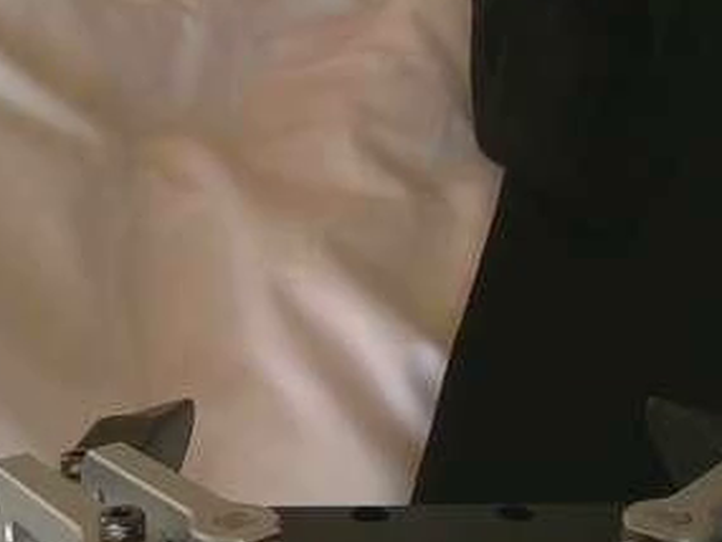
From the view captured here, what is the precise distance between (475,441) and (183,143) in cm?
18.3

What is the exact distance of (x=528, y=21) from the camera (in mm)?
402

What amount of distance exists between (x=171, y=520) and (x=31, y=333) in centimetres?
16.2

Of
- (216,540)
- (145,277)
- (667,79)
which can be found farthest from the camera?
(667,79)

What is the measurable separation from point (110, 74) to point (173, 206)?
0.234ft

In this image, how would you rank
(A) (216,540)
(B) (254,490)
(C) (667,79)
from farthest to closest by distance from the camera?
(C) (667,79), (B) (254,490), (A) (216,540)

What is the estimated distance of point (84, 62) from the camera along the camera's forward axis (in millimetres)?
397

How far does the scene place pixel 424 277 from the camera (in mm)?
343

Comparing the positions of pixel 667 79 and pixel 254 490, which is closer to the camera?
pixel 254 490

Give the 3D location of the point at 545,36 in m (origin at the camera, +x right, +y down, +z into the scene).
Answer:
(0.075, -0.096, 0.400)

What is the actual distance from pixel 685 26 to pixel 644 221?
0.154m

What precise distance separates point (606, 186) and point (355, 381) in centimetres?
14.2

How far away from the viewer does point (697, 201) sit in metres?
0.394

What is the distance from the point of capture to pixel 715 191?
40.1 cm

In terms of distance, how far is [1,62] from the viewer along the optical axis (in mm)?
363

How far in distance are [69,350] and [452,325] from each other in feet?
0.388

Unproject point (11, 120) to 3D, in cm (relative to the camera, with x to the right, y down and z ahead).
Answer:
(-12.2, -5.3, 34.6)

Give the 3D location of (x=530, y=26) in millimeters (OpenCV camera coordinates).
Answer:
(69, -100, 401)

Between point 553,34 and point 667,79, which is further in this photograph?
point 667,79

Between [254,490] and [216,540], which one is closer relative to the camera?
[216,540]

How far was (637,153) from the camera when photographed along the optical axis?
0.404 m

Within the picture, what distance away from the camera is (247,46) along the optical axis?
18.33 inches

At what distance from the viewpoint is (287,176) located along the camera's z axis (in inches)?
15.11
